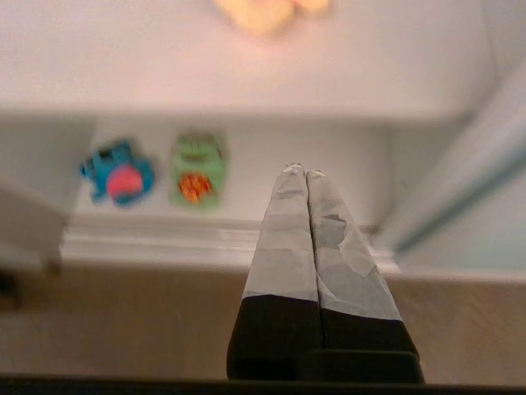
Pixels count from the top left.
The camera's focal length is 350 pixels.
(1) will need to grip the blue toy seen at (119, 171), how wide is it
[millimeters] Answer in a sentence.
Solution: The real width of the blue toy seen at (119, 171) is roughly 129 mm.
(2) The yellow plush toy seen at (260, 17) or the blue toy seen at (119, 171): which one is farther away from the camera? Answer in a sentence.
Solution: Out of the yellow plush toy seen at (260, 17) and the blue toy seen at (119, 171), the one further from the camera is the blue toy.
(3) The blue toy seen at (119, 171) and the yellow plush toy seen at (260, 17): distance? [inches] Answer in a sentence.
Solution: In the real scene, the blue toy seen at (119, 171) and the yellow plush toy seen at (260, 17) are separated by 20.8 in, point to point.
